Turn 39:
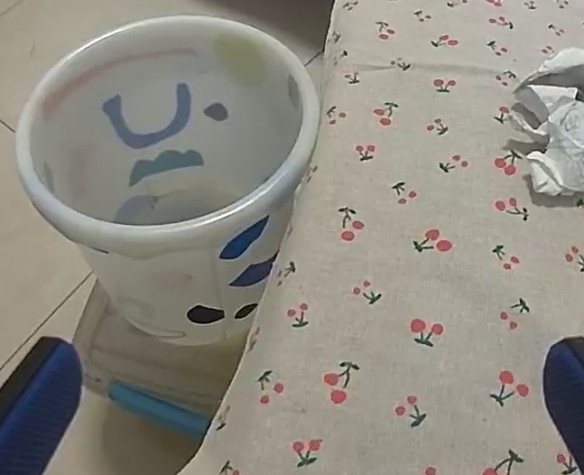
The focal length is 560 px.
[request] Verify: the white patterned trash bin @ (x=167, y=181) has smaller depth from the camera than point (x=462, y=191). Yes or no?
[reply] no
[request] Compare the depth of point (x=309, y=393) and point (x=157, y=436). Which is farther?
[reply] point (x=157, y=436)
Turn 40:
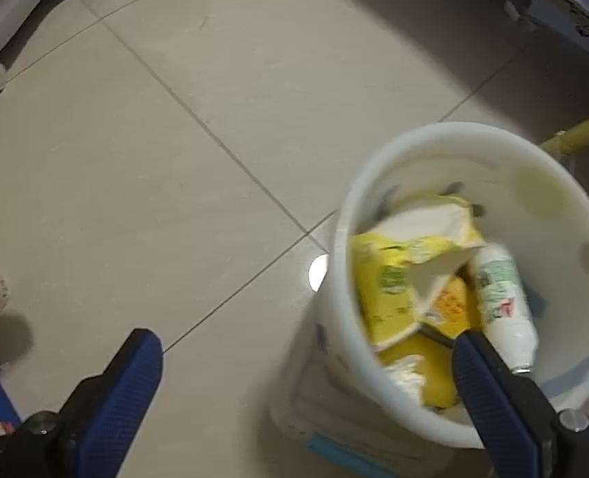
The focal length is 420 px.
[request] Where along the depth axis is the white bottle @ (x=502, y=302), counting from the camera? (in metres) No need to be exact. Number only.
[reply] 0.26
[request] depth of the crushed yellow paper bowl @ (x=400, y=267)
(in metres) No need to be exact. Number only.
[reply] 0.22
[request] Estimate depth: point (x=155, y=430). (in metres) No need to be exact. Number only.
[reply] 0.44
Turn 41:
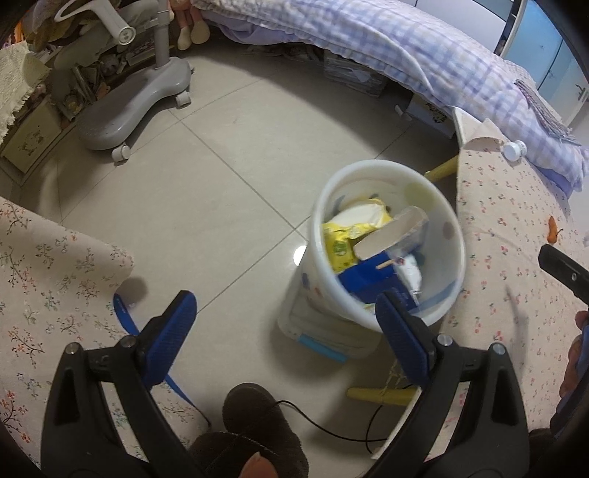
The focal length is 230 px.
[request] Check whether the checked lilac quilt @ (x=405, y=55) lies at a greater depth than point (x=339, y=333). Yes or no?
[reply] yes
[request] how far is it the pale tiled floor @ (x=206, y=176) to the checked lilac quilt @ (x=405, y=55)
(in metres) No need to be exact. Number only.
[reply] 0.63
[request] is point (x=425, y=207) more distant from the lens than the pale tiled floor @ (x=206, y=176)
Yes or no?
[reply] no
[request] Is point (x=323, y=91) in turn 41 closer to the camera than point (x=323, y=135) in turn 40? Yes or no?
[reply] no
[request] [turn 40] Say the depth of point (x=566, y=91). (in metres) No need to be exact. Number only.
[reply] 0.66
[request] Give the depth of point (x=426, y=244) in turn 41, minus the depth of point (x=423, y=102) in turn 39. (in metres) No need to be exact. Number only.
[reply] -0.04
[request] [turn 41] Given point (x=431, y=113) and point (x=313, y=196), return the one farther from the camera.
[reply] point (x=431, y=113)
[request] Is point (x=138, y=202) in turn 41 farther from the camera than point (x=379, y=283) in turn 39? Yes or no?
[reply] yes
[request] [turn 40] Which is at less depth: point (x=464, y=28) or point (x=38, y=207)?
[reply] point (x=38, y=207)
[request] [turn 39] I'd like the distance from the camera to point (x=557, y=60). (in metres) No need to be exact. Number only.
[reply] 0.26
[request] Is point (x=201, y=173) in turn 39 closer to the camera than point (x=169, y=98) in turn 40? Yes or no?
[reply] yes
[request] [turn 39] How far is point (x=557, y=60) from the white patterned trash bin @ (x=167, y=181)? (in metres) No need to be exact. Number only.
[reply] 0.34
